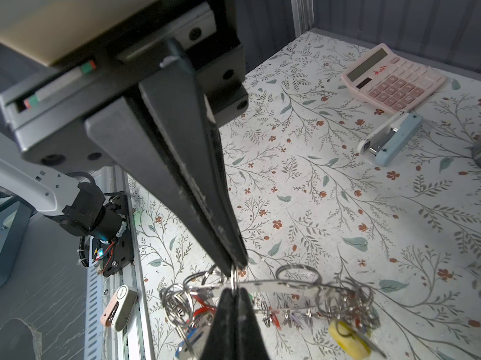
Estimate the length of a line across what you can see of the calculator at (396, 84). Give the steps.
Real size ≈ 14.8 cm
Opposite edges: (354, 62), (425, 99)
Size in the image = sqrt((425 - 354)^2 + (99 - 62)^2) = 80 px
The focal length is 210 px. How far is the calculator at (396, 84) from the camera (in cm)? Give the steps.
Depth = focal length * real size / size in the image = 210 * 14.8 / 80 = 38.9 cm
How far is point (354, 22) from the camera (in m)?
0.572
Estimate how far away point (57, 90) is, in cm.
7.9
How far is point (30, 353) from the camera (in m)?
0.409
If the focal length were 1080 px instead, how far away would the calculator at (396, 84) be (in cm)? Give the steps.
Depth = focal length * real size / size in the image = 1080 * 14.8 / 80 = 199.8 cm
